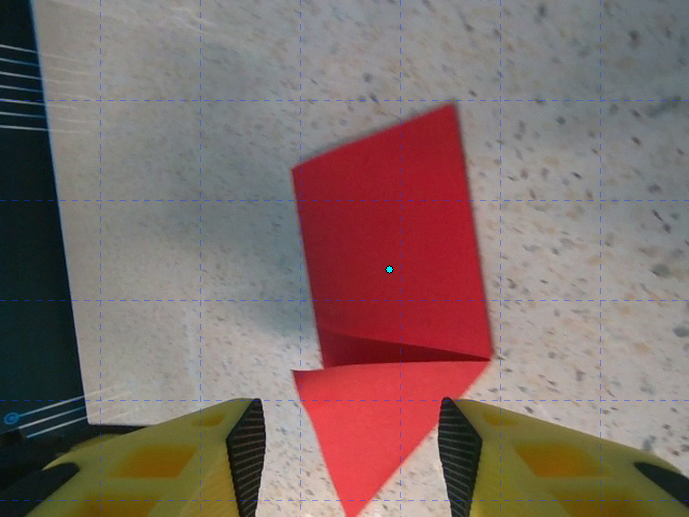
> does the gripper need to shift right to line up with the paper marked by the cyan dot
Yes
